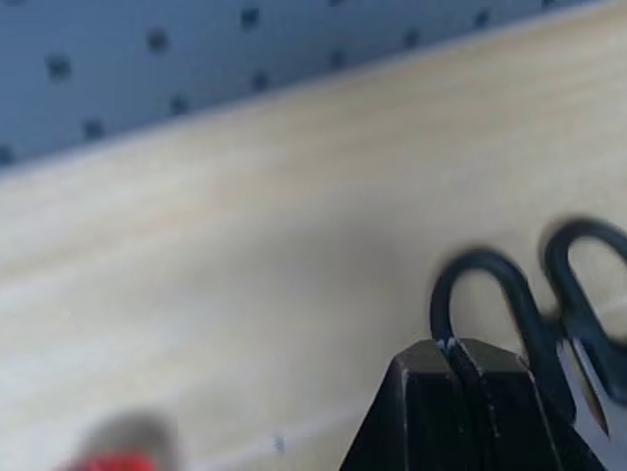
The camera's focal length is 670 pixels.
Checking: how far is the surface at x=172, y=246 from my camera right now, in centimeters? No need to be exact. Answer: The camera is 19 cm from the surface at x=172, y=246.
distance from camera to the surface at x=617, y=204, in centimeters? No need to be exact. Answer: That's 19 cm.
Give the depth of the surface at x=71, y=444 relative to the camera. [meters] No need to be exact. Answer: The depth is 0.17 m.
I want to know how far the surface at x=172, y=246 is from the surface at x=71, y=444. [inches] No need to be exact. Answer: Just about 2 in.
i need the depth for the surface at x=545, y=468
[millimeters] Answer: Around 67 mm.
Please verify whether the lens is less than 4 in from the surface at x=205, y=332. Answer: No.
